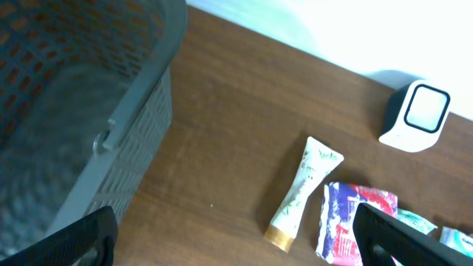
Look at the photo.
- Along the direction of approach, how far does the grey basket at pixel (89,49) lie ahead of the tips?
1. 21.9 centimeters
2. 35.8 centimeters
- 2. 35.8 centimeters
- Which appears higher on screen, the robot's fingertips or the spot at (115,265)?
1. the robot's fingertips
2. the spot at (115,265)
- 1. the robot's fingertips
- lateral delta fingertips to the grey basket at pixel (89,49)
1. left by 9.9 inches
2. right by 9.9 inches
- 1. left by 9.9 inches
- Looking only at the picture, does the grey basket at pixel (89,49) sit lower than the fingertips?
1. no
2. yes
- 1. no
